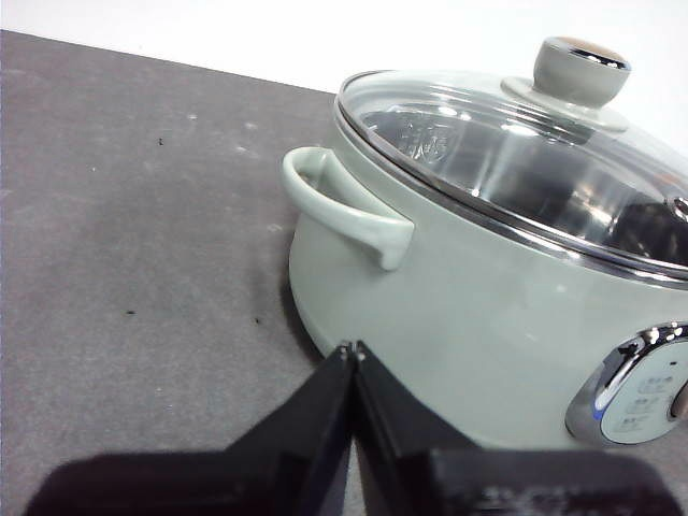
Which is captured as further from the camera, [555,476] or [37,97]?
[37,97]

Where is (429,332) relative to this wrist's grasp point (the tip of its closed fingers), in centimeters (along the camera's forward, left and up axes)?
(8.8, -3.5, -0.7)

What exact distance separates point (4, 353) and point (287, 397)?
0.144 meters

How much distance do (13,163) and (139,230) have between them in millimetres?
126

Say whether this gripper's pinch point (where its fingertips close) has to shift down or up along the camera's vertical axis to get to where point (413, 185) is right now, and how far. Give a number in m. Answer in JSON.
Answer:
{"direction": "up", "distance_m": 0.058}

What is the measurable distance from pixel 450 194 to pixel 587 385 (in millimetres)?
100

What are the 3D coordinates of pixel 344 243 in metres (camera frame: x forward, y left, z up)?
(0.240, 0.004, 0.007)

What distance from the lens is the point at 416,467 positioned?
61 mm

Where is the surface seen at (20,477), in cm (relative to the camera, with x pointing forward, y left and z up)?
(20.1, 13.7, -9.1)

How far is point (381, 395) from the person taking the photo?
0.098 metres

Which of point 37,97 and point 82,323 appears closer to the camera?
point 82,323

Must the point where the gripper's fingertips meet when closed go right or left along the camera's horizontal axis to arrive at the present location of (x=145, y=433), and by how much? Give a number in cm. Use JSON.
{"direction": "left", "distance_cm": 9.7}

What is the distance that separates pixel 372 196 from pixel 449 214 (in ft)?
0.137

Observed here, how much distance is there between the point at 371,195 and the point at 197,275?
160 mm

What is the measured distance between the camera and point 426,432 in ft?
0.275

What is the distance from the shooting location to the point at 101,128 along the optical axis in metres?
0.466

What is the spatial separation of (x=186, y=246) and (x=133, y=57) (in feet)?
1.439

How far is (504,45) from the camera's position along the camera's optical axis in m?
0.793

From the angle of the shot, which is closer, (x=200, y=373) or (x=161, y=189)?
(x=200, y=373)

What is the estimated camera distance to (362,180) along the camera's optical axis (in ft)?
0.758

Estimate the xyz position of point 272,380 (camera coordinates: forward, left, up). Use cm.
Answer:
(27.4, 4.5, -6.8)

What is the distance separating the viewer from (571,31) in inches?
31.50

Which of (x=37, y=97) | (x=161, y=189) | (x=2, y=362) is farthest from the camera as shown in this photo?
(x=37, y=97)

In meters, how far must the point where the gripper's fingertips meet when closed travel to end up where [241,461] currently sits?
0.078

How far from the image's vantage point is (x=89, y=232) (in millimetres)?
337

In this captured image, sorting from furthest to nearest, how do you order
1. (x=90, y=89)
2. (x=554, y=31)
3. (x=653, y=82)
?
(x=653, y=82)
(x=554, y=31)
(x=90, y=89)

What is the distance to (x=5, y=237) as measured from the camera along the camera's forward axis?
31.4 cm
